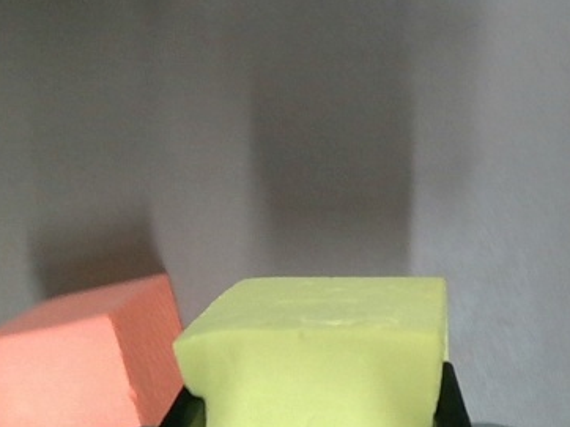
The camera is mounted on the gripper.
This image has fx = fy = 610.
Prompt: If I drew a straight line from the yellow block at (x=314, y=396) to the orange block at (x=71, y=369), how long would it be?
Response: They're about 0.145 m apart.

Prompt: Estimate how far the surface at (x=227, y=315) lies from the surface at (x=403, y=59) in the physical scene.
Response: I get 0.160 m.

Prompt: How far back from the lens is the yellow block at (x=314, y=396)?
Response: Looks like 0.133 m.

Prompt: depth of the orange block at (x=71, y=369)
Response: 0.247 m or so.

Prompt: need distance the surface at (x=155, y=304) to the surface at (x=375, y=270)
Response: ~0.098 m

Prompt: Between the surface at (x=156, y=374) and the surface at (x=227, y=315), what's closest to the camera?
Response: The surface at (x=227, y=315), it seems.

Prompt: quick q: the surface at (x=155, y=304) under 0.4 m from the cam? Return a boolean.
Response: True

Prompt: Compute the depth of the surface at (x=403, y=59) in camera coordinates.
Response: The camera is 0.260 m from the surface at (x=403, y=59).

